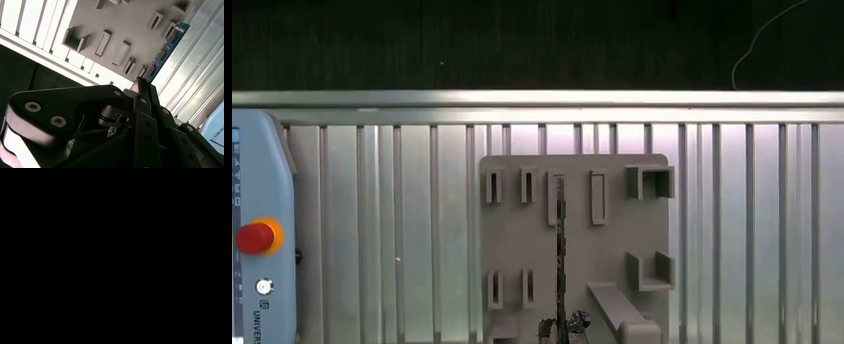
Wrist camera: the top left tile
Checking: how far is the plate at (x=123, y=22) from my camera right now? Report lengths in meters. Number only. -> 0.360
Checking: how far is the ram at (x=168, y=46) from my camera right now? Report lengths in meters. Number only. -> 0.166
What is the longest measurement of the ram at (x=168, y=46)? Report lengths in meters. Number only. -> 0.065
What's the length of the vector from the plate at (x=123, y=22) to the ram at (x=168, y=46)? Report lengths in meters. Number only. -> 0.232
